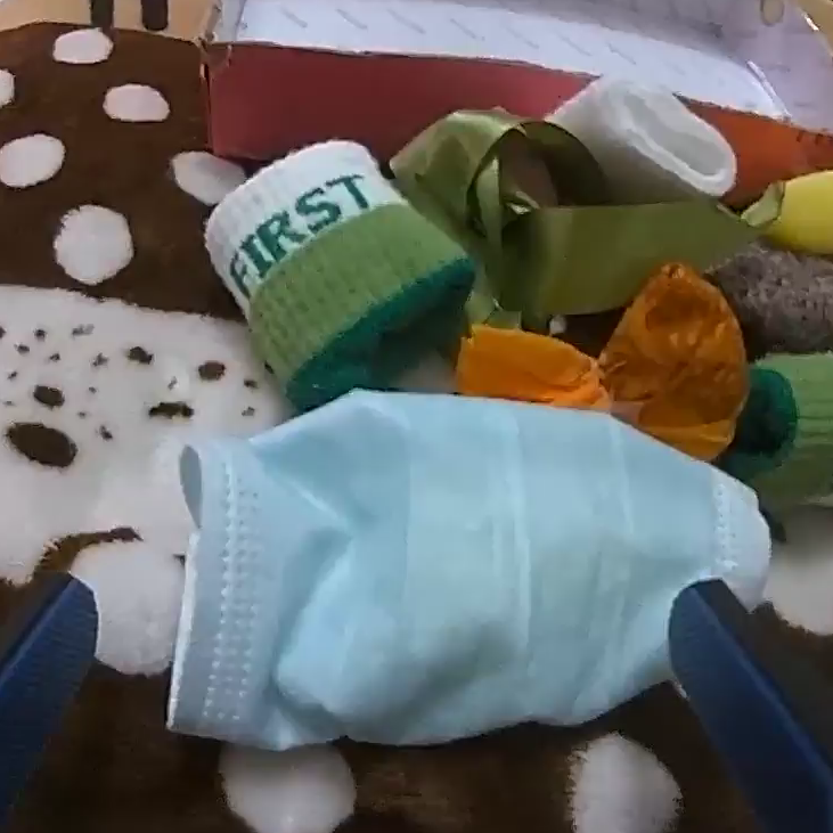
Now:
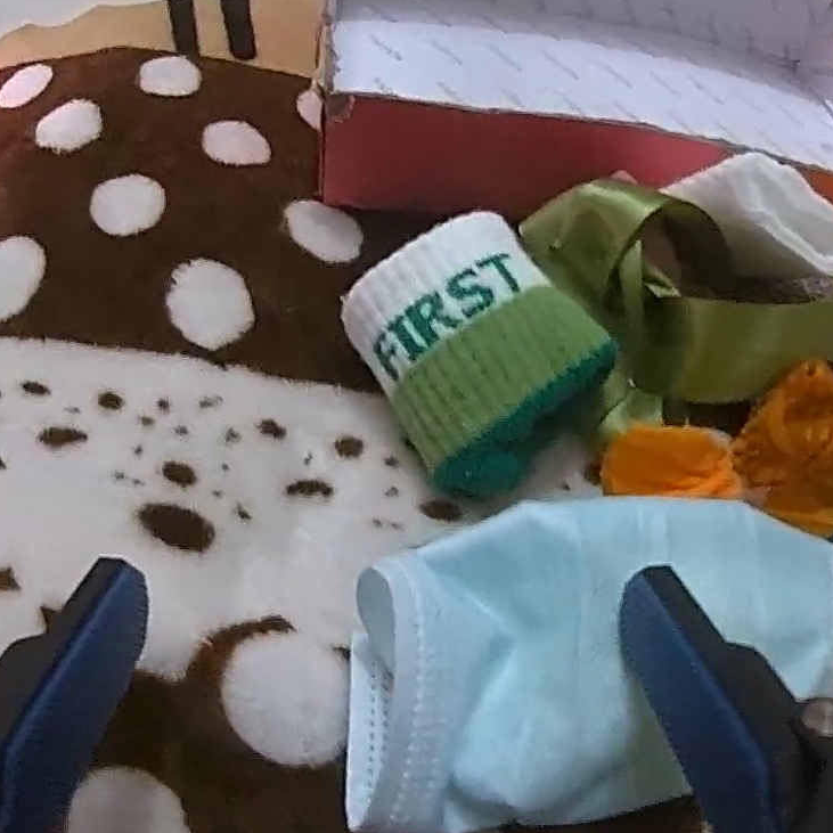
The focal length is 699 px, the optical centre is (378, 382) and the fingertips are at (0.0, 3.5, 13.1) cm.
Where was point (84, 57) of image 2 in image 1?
[7, 33]
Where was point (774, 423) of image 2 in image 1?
[637, 329]
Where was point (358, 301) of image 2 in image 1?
[217, 227]
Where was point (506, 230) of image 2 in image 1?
[365, 157]
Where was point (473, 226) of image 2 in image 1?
[329, 152]
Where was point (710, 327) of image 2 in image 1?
[568, 236]
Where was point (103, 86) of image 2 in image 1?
[20, 57]
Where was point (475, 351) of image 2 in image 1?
[320, 264]
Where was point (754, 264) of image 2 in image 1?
[631, 188]
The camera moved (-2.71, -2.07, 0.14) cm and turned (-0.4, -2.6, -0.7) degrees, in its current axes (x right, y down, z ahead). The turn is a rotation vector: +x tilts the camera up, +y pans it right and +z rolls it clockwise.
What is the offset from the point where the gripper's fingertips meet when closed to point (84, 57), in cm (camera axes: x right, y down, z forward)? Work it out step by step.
Match in image 1: (7, 33)
Lens distortion: too large to triangulate
Depth ≈ 25.7 cm
Right of the camera ≈ -12.6 cm
Down from the camera ≈ -13.9 cm
From the fingertips = (right, down, depth) - fingertips = (-12.6, -13.9, 25.7) - (0.0, 3.5, 13.1) = (-12.6, -17.4, 12.6) cm
If I closed now, would that point be between the fingertips? no
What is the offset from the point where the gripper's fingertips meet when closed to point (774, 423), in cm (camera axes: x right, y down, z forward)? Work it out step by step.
Match in image 1: (637, 329)
Lens distortion: too large to triangulate
Depth ≈ 14.0 cm
Right of the camera ≈ 9.0 cm
Down from the camera ≈ 0.9 cm
From the fingertips = (right, down, depth) - fingertips = (9.0, 0.9, 14.0) - (0.0, 3.5, 13.1) = (9.0, -2.6, 0.9) cm
If I closed now, would that point be between the fingertips? no
